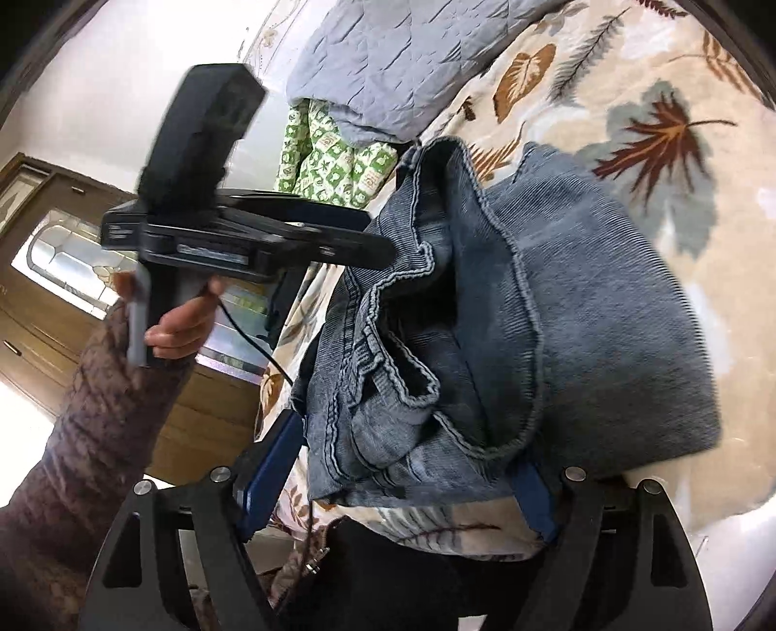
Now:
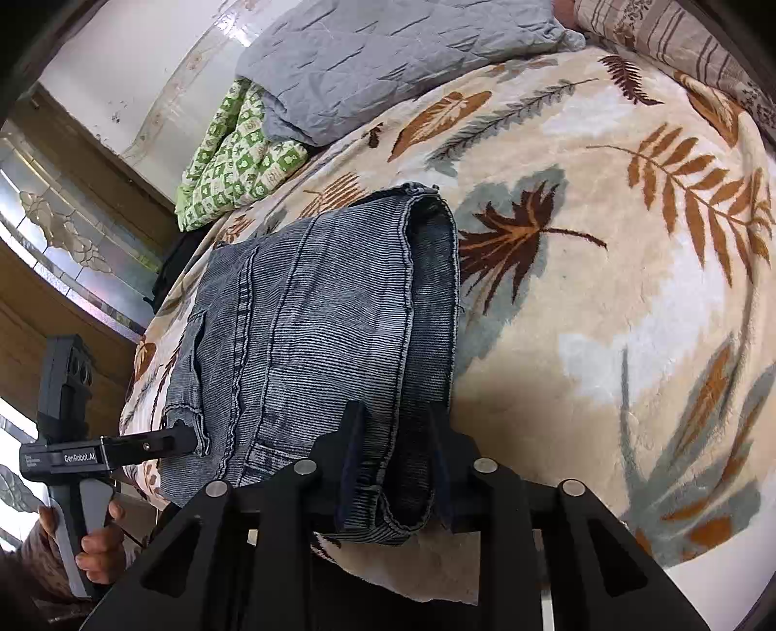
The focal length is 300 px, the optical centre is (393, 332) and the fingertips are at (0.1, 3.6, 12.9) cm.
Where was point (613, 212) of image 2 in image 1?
[722, 101]
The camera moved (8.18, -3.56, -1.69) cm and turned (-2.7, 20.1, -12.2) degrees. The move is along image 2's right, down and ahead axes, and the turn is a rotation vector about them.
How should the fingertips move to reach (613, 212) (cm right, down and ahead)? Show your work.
In image 1: (722, 101)
Lens distortion: too large to triangulate
Depth by eye: about 12.6 cm
Right of the camera: about 12.6 cm
Down from the camera: about -6.8 cm
Offset = (right, down, depth) - fingertips = (12.6, -6.8, 12.6) - (0.1, 3.6, 12.9) = (12.5, -10.4, -0.3) cm
Between the fingers? no
